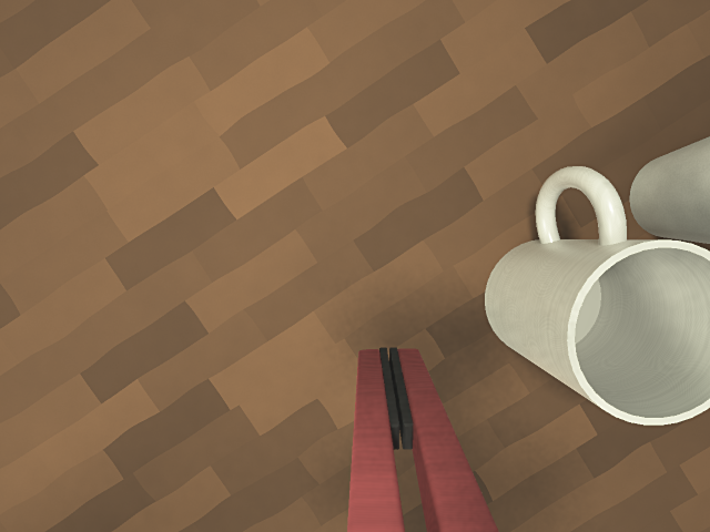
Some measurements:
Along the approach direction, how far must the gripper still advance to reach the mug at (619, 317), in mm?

93 mm.

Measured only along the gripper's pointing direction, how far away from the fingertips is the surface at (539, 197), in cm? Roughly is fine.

10 cm.

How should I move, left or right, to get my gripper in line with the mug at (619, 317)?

Right.

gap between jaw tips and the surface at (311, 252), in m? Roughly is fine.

0.13 m.

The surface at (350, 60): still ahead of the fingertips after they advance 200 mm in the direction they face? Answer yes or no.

No.

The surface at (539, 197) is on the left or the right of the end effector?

Right.

